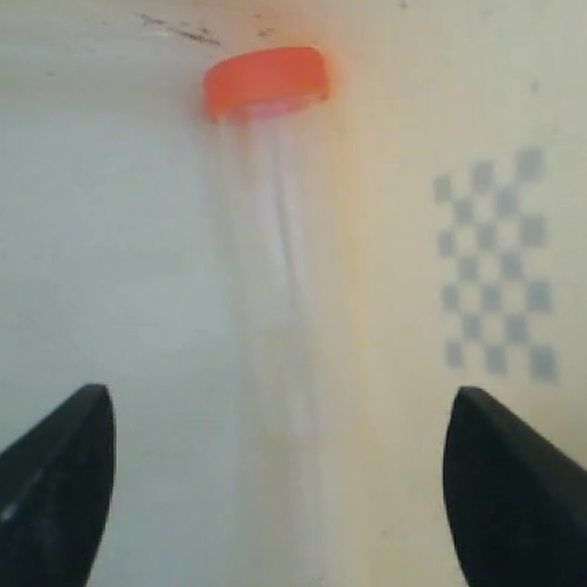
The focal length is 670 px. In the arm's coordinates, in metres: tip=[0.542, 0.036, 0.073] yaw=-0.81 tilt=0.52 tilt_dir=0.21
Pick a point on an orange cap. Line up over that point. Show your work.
Orange cap: at (293, 71)
Where the gripper would land: (212, 387)
Offset right in the image ≈ 0.015 m
Offset up in the image ≈ 0.089 m
Image right, in the arm's axes = (cos(yaw), sin(yaw)) = (cos(-0.81), sin(-0.81)) = (0.689, -0.724)
Image up, in the arm's axes = (-sin(yaw), cos(yaw)) = (0.724, 0.689)
Move = offset right × image right + offset up × image up = 0.015 × (0.689, -0.724) + 0.089 × (0.724, 0.689) = (0.075, 0.050) m
Goal = tip + move = (0.542, 0.036) + (0.075, 0.050) = (0.617, 0.086) m
Distance to move = √(0.075² + 0.050²) = 0.090 m
Lined up before moving (within 0.02 m)? 0.090 ≥ 0.02, so no
